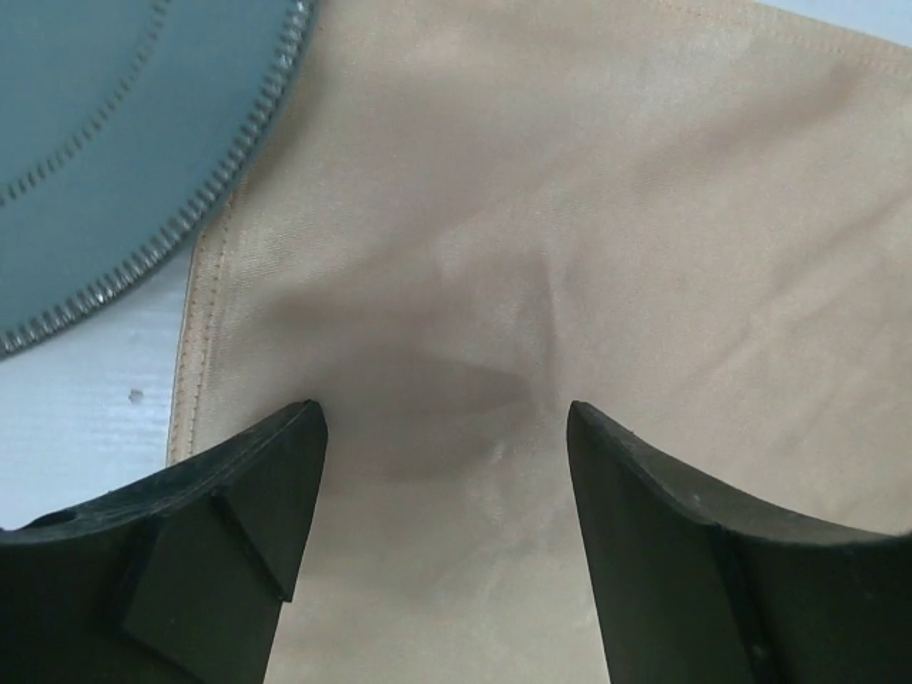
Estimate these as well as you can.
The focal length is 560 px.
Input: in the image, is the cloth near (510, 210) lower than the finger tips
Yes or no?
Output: No.
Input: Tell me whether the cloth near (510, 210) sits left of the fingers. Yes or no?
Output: no
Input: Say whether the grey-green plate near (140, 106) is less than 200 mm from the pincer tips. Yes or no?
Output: yes
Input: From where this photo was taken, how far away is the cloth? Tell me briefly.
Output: The cloth appears at a camera distance of 146 mm.
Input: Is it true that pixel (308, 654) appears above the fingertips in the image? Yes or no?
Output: No.
